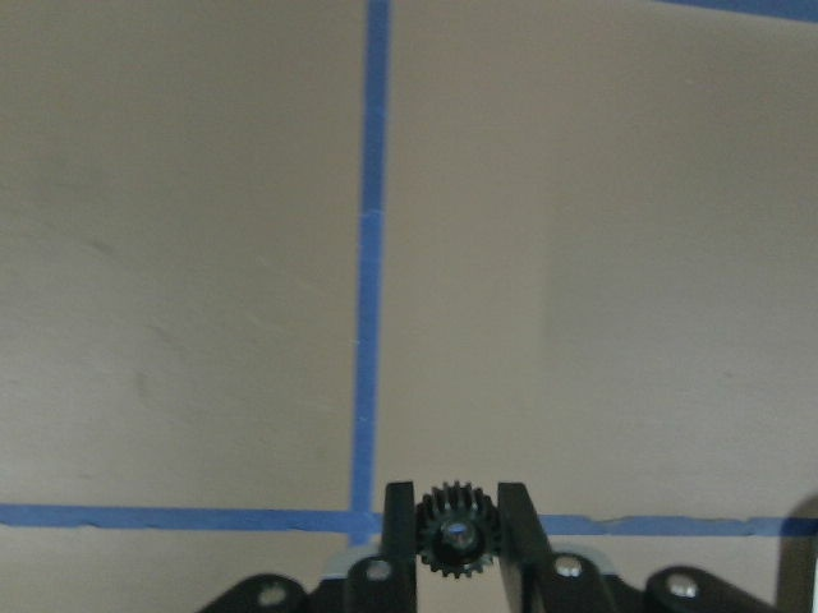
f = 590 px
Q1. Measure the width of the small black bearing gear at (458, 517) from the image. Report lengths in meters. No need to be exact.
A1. I'd estimate 0.02 m.

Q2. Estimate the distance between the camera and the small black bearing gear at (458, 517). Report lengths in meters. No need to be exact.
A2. 0.14 m, roughly.

